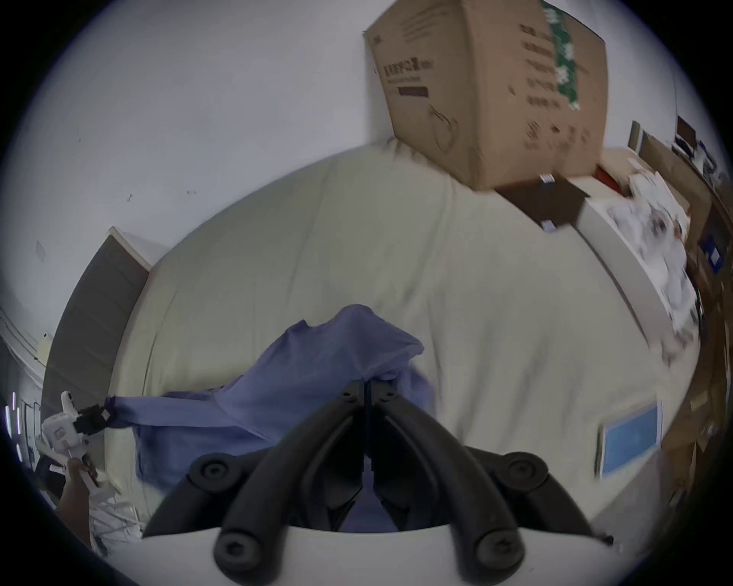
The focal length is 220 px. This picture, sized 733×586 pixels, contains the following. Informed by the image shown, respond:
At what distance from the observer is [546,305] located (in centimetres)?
22.7

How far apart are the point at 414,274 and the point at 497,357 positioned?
0.163m

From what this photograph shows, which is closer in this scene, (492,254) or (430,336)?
(430,336)

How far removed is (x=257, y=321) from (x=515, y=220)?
1.635 feet

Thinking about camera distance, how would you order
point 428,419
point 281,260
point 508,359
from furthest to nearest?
point 281,260 → point 508,359 → point 428,419

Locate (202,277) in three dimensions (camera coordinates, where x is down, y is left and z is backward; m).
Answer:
(-0.046, 0.466, -0.502)

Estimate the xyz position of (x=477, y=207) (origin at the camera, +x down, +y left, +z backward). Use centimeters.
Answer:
(-16.9, -21.8, -36.8)

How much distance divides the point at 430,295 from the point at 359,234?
7.45 inches

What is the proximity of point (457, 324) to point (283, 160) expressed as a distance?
0.900m

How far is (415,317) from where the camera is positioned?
273mm

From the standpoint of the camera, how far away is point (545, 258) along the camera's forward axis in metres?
0.265

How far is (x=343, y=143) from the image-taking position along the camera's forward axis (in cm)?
75.7

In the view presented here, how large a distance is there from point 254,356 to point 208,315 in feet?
0.656

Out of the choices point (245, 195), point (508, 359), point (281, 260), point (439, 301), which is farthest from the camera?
point (245, 195)

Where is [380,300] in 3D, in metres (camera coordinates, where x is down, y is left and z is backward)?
(0.009, -0.020, -0.302)

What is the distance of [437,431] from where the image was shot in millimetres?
62

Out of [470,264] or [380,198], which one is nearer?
[470,264]

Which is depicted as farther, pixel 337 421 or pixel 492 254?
pixel 492 254

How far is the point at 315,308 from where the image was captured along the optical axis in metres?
0.322

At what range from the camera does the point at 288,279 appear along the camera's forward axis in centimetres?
37.9

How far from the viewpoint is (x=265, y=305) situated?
355 millimetres

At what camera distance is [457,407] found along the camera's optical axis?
0.198 metres

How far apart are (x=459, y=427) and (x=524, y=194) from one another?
47.2cm
